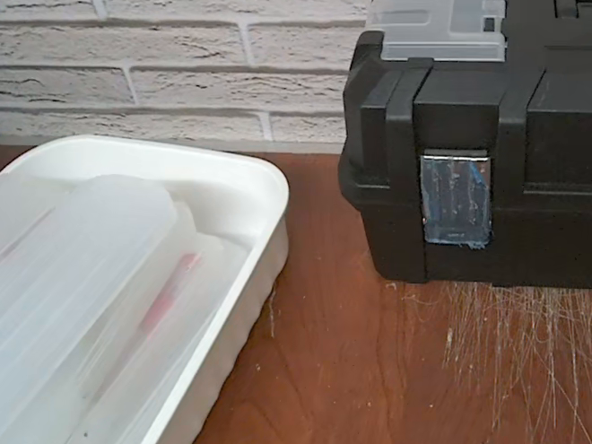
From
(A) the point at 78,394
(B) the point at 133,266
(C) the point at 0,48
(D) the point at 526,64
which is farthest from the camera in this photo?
(C) the point at 0,48

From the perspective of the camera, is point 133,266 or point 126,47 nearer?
point 133,266

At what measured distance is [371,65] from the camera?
375mm

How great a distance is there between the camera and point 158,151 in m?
0.53

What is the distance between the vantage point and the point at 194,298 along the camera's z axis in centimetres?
46.7

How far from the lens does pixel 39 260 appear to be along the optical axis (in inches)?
17.23

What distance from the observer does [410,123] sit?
35.5cm

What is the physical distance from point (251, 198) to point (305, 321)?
103 millimetres

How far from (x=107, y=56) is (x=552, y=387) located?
0.51 m

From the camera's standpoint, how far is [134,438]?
43.0 cm

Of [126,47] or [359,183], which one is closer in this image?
[359,183]

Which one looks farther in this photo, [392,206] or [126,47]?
[126,47]

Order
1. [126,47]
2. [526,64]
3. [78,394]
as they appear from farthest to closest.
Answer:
[126,47] → [78,394] → [526,64]

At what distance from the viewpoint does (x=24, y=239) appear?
45.3 cm

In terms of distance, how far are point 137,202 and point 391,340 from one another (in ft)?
0.65

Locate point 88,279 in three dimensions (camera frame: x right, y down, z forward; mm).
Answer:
(-121, 33, 422)

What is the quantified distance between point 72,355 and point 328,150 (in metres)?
0.31

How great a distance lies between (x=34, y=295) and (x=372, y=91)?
0.772 ft

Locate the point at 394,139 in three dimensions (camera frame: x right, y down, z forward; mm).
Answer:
(62, -47, 367)

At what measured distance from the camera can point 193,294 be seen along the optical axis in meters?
0.47

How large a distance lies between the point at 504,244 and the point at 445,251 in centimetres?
4.5

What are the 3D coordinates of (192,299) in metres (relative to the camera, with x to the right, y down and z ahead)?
(-0.067, 0.051, 0.466)

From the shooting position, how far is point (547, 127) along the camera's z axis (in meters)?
0.33
